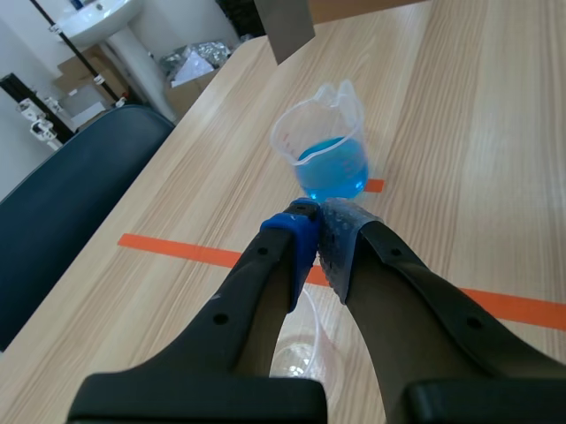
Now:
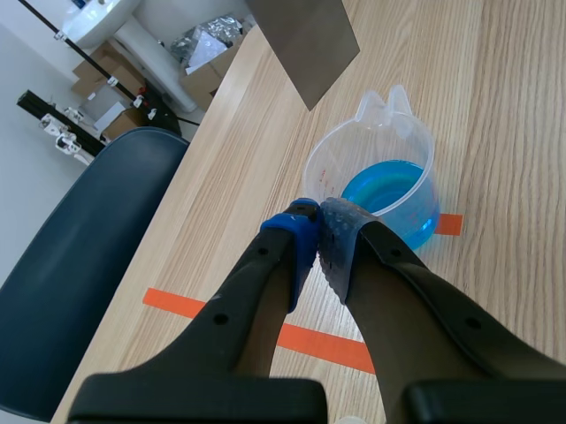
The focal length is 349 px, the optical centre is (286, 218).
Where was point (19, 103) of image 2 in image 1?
[0, 84]
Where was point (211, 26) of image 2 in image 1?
[202, 48]
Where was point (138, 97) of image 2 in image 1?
[121, 99]
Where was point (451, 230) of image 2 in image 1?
[375, 189]
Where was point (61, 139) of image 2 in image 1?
[37, 124]
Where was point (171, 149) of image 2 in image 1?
[158, 127]
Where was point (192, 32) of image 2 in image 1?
[182, 50]
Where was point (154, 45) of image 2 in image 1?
[144, 56]
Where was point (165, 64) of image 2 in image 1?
[152, 74]
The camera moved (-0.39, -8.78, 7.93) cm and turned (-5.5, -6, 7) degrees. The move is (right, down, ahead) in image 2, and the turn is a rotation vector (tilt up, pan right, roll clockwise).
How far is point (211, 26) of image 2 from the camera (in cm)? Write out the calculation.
In image 1: (202, 48)
Lens distortion: small
Without the rotation = (202, 48) rotated by (5.5, 6, -7) degrees = (214, 19)
Shift in y = 19 - 26 = -7 px, too small to triangulate
Depth by eye ≈ 206.5 cm
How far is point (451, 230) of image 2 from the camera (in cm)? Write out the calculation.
In image 1: (375, 189)
Lens distortion: small
Without the rotation = (375, 189) rotated by (5.5, 6, -7) degrees = (410, 140)
Shift in y = 140 - 230 = -90 px
Pixels from centre = 140 - 218 = -78 px
Depth = (focal length · move down - pixels from centre · move ahead) / shift = (349 · (-8.78) - (-78) · 7.93) / (-90) = (-3064.22 - (-618.54)) / (-90) = -2445.68 / (-90) = 27.2 cm
